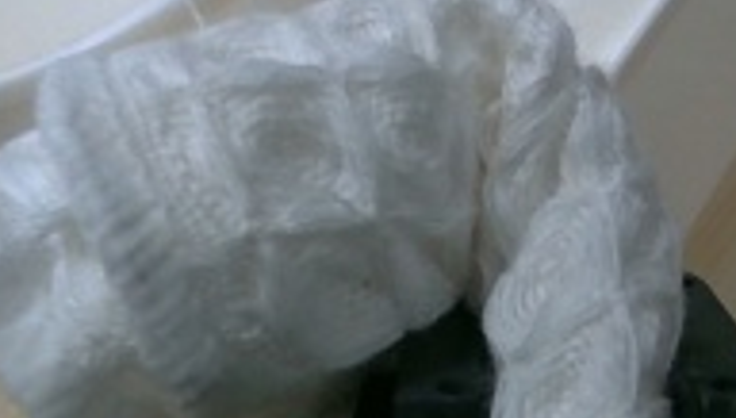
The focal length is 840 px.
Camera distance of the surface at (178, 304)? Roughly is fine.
8 centimetres
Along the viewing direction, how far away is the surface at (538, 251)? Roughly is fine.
8 centimetres
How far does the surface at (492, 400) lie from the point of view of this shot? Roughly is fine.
8 centimetres
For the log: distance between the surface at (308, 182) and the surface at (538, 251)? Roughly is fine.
2 centimetres
